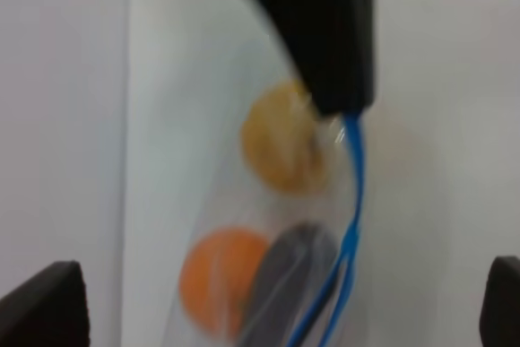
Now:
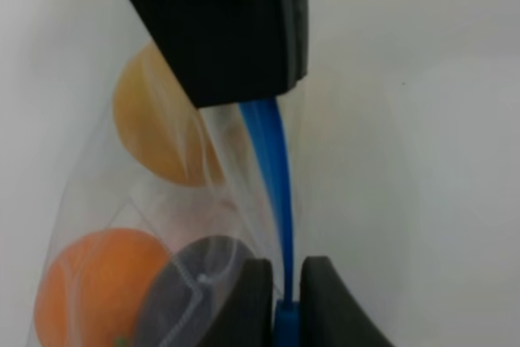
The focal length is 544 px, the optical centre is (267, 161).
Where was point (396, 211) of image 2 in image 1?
[453, 198]
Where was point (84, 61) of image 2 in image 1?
[211, 101]
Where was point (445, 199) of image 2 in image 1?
[488, 187]
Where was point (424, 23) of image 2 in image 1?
[469, 65]
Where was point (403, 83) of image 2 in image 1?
[456, 107]
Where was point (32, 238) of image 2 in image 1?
[165, 238]
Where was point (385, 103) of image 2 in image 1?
[442, 121]
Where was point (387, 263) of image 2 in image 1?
[447, 236]
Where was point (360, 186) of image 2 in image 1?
[426, 182]
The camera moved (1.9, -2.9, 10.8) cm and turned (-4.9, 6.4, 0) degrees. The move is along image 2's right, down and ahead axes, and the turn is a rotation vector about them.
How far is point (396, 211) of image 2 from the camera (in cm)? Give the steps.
Same point in image 1: (453, 198)
Lens distortion: small
Corrected for the turn = (453, 198) rotated by (4.9, -6.4, 0) degrees = (387, 151)
Disparity in y = 151 - 211 = -60 px
Pixels from centre = 151 - 161 = -10 px
Depth = (focal length · move down - pixels from centre · move ahead) / disparity = (544 · (-2.9) - (-10) · 10.8) / (-60) = (-1577.6 - (-108)) / (-60) = -1469.6 / (-60) = 24.5 cm
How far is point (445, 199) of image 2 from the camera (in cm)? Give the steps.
Same point in image 1: (488, 187)
Lens distortion: small
Corrected for the turn = (488, 187) rotated by (4.9, -6.4, 0) degrees = (420, 140)
Disparity in y = 140 - 199 = -59 px
Pixels from centre = 140 - 161 = -21 px
Depth = (focal length · move down - pixels from centre · move ahead) / disparity = (544 · (-2.9) - (-21) · 10.8) / (-59) = (-1577.6 - (-226.8)) / (-59) = -1350.8 / (-59) = 22.9 cm
